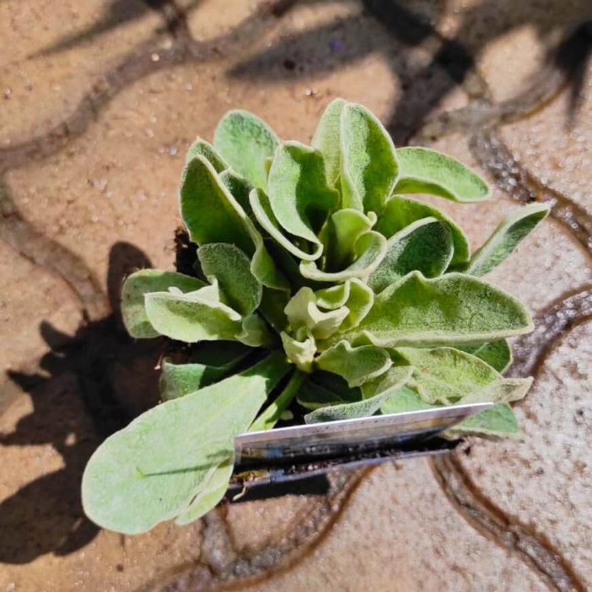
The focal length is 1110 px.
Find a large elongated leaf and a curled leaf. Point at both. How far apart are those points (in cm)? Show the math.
Large elongated leaf: at (173, 451), depth: about 37.4 cm
Curled leaf: at (366, 160), depth: about 37.8 cm
Difference in the image plane: about 11.8 cm
Depth difference = 37.8 - 37.4 = 0.4 cm
Straight-line distance = sqrt(difference in the image plane^2 + depth difference^2) = sqrt(11.8^2 + 0.4^2) = 11.8 cm
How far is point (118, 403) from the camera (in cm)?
48.9
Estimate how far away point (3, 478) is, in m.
0.470
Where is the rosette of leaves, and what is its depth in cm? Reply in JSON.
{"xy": [309, 306], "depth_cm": 36.2}
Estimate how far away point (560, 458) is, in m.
0.495
